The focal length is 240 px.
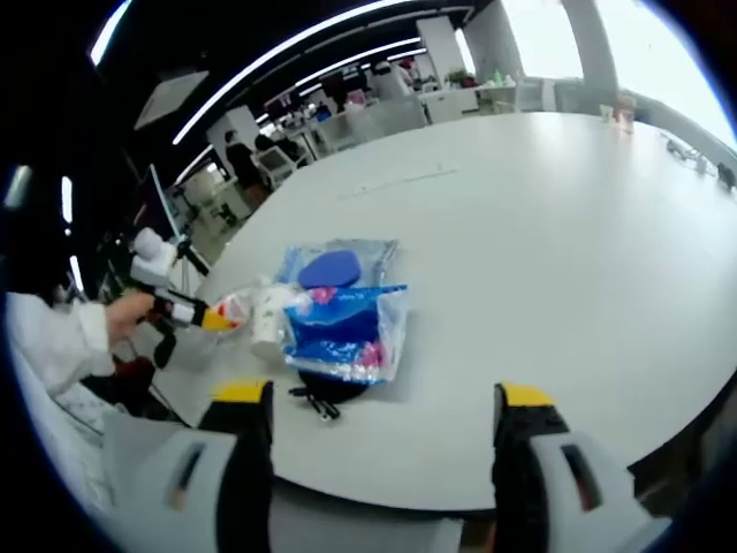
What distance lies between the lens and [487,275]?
262 mm

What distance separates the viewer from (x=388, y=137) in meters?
0.956

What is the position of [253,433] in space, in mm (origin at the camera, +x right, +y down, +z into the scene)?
(-42, 52, 61)

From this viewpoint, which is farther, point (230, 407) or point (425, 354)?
point (425, 354)

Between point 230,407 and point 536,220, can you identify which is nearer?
point 230,407

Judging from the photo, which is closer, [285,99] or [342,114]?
[342,114]

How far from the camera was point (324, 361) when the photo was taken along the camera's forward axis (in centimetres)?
22.8

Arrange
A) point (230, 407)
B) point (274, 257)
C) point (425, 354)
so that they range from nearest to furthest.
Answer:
1. point (230, 407)
2. point (425, 354)
3. point (274, 257)

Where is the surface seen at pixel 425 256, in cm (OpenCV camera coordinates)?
(6.3, -3.2, 32.3)

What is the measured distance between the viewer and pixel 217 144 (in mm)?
4225

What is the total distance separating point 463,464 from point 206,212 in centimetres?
555.3

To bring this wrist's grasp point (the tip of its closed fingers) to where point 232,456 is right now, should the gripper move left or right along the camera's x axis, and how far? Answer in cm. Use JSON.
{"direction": "left", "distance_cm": 5.4}

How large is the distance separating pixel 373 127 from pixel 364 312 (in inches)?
54.19

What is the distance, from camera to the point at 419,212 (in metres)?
0.404

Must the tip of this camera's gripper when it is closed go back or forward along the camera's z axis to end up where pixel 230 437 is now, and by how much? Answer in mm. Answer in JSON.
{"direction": "back", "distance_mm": 72}

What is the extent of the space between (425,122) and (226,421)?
1440 millimetres

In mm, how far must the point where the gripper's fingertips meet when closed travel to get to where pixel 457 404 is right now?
91

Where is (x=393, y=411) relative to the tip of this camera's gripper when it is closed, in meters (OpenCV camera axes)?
(0.001, 0.064, 0.067)

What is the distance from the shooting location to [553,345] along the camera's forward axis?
176 mm

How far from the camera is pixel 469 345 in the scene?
0.214 metres

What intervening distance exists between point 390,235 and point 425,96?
2.905 metres

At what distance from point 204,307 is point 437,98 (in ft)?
10.310

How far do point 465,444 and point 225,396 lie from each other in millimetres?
174

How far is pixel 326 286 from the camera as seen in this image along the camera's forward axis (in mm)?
340

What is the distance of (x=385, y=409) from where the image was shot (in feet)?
0.652

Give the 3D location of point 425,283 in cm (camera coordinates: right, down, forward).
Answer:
(5.6, 0.5, 28.8)

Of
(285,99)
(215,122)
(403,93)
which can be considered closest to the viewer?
(403,93)
